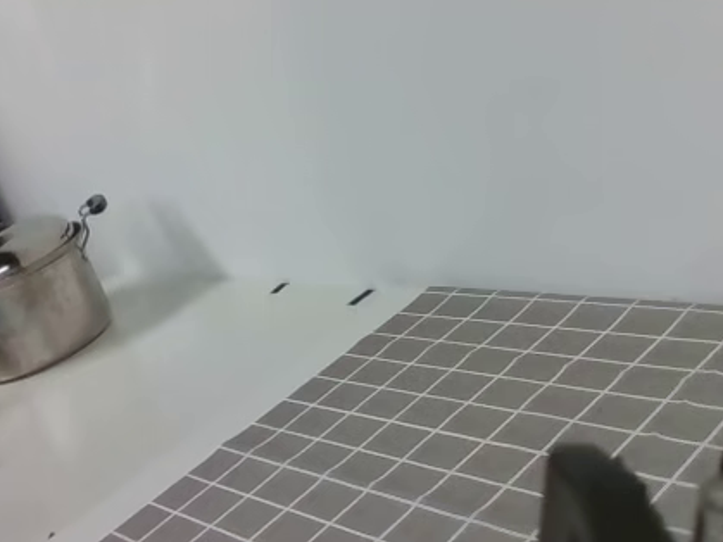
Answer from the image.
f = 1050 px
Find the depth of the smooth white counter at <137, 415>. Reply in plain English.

Depth: 100.1 cm.

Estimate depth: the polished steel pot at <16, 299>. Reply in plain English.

Close to 120.2 cm.

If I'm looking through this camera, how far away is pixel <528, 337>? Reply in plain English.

Maybe 87.4 cm.

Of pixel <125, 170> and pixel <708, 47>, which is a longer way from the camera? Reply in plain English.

Probably pixel <125, 170>.

